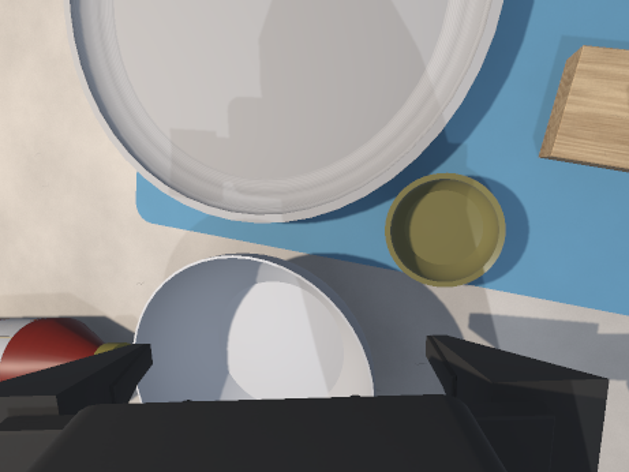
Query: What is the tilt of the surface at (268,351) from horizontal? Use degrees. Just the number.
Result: 0
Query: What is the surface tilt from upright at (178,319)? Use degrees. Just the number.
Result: 28
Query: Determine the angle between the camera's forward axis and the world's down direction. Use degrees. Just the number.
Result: 19
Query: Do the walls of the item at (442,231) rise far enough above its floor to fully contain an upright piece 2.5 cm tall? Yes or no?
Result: no
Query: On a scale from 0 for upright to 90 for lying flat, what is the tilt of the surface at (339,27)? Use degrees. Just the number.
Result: 90
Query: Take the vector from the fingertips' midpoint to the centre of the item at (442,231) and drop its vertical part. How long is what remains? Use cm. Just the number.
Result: 5.4
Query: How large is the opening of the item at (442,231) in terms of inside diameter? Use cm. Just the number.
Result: 5.5
